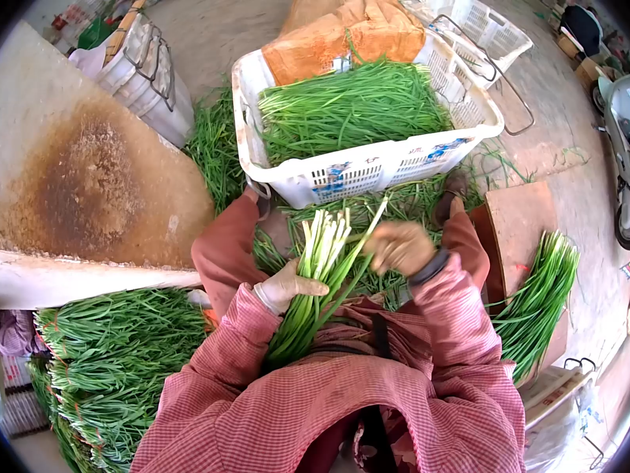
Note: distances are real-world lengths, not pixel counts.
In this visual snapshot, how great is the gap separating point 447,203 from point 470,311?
22.76 inches

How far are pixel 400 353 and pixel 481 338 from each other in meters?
0.175

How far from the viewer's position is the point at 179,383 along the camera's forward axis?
0.239 meters

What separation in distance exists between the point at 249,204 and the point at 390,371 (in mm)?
595

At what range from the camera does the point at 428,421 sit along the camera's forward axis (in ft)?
0.518

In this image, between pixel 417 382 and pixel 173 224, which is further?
pixel 173 224

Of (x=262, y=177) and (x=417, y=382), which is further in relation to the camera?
(x=262, y=177)

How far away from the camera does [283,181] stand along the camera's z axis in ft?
1.787

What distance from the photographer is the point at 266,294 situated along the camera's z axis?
1.089 feet

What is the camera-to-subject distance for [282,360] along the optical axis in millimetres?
352

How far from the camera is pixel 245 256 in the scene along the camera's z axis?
1.583 feet

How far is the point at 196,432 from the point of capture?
13.5 cm

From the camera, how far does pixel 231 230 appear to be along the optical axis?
52.4 centimetres

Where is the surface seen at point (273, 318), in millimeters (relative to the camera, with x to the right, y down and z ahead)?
(-59, 116, 325)

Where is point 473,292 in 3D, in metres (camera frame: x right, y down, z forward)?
(0.209, 0.073, 0.262)

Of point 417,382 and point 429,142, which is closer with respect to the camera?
point 417,382

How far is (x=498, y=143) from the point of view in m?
0.781

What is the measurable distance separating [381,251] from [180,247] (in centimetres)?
45.2

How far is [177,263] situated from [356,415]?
46.6 centimetres

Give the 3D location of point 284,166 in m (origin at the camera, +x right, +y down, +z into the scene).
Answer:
(-0.062, -0.143, 0.479)

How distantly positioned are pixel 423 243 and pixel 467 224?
38.5cm
